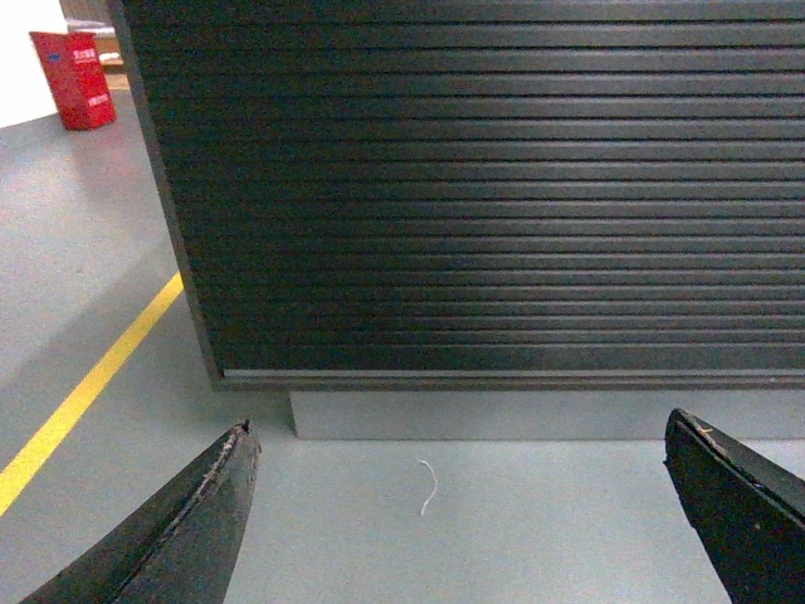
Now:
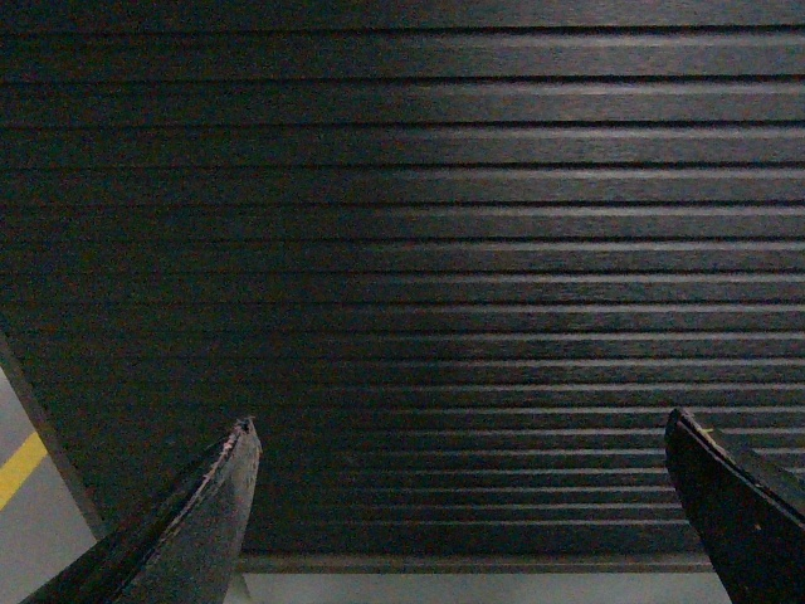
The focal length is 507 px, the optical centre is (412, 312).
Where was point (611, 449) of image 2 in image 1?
[548, 302]
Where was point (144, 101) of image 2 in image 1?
[276, 70]
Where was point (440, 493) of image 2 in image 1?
[437, 338]
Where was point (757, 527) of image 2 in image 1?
on the gripper
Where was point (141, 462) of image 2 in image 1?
[242, 312]
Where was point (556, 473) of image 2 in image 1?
[513, 321]
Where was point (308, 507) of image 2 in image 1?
[349, 349]
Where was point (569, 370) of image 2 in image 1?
[516, 242]
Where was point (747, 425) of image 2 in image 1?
[633, 283]
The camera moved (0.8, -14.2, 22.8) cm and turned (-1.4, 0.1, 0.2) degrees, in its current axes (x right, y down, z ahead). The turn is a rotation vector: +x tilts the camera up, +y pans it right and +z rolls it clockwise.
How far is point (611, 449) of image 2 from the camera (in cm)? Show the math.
Match in image 1: (548, 302)
Lens distortion: small
With the camera's turn undone = (548, 302) rotated by (1.4, -0.1, -0.2) degrees = (547, 289)
Parallax in y = 289 − 449 = -160 px
Pixels from centre = 289 − 312 = -23 px
Depth = (focal length × move down − pixels from centre × move ahead) ÷ parallax = (507 × (-14.2) − (-23) × 22.8) ÷ (-160) = (-7199.4 − (-524.4)) ÷ (-160) = -6675 ÷ (-160) = 41.7 cm
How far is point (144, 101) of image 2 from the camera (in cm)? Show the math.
Match in image 1: (276, 70)
Lens distortion: small
With the camera's turn undone = (276, 70) rotated by (1.4, -0.1, -0.2) degrees = (273, 55)
Parallax in x = 273 − 144 = 129 px
Pixels from centre = 273 − 412 = -139 px
Depth = (focal length × move right − pixels from centre × move ahead) ÷ parallax = (507 × 0.8 − (-139) × 22.8) ÷ 129 = (405.6 − (-3169.2)) ÷ 129 = 3574.8 ÷ 129 = 27.7 cm
